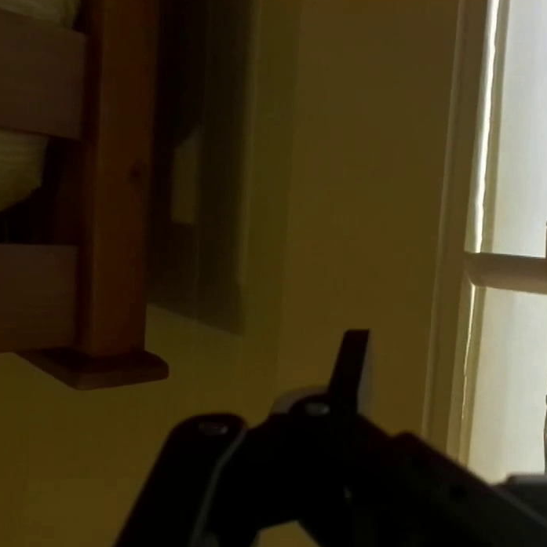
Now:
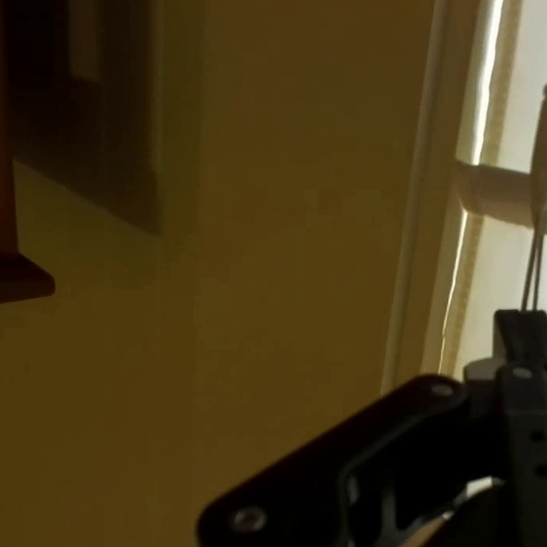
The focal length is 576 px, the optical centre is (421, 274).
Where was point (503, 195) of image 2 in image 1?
[497, 270]
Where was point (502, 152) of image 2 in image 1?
[494, 244]
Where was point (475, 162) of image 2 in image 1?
[477, 251]
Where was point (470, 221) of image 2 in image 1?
[477, 292]
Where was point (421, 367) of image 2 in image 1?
[451, 403]
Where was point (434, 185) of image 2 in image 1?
[451, 270]
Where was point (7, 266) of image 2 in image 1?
[137, 357]
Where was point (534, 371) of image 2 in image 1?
on the gripper
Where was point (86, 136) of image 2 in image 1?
[182, 265]
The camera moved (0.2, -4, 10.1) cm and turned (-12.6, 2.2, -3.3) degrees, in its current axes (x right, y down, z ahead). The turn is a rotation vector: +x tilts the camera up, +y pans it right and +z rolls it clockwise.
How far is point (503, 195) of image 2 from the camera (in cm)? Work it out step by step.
In image 1: (497, 270)
Lens distortion: small
Without the rotation = (497, 270) rotated by (12.6, -2.2, 3.3) degrees = (480, 145)
Shift in y = 145 - 195 = -50 px
Pixels from centre = 145 - 274 = -129 px
Depth = (focal length * move down - pixels from centre * move ahead) / shift = (576 * (-4) - (-129) * 10.1) / (-50) = (-2304 - (-1302.9)) / (-50) = -1001.1 / (-50) = 20.0 cm
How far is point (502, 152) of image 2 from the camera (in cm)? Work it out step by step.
In image 1: (494, 244)
Lens distortion: small
Without the rotation = (494, 244) rotated by (12.6, -2.2, 3.3) degrees = (479, 118)
Shift in y = 118 - 152 = -34 px
Pixels from centre = 118 - 274 = -156 px
Depth = (focal length * move down - pixels from centre * move ahead) / shift = (576 * (-4) - (-156) * 10.1) / (-34) = (-2304 - (-1575.6)) / (-34) = -728.4 / (-34) = 21.4 cm
